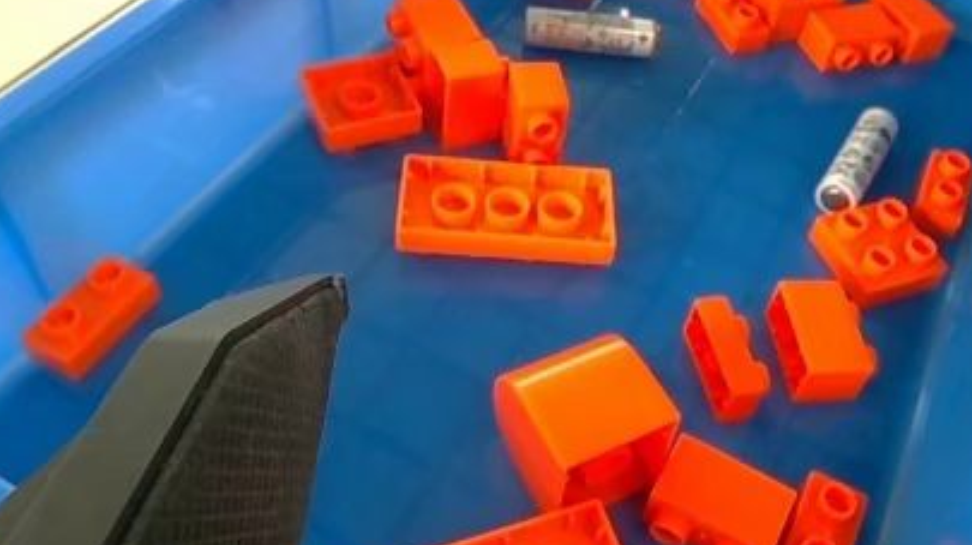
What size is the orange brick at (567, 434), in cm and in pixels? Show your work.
True span ≈ 3.9 cm
Edges: (511, 456), (665, 396)
Span in the image = √((665 - 511)² + (456 - 396)²) = 165 px
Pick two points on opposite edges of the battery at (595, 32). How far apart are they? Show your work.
True span ≈ 4.5 cm
Edges: (525, 28), (659, 36)
Span in the image = √((659 - 525)² + (36 - 28)²) = 134 px
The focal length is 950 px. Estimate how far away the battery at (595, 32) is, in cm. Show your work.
Depth = focal length · true span / span in the image = 950 · 4.5 / 134 = 31.9 cm
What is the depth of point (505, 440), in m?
0.224
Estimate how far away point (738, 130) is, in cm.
31.0
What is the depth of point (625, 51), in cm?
32.0
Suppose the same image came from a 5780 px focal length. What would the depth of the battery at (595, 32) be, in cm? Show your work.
Depth = focal length · true span / span in the image = 5780 · 4.5 / 134 = 194.1 cm
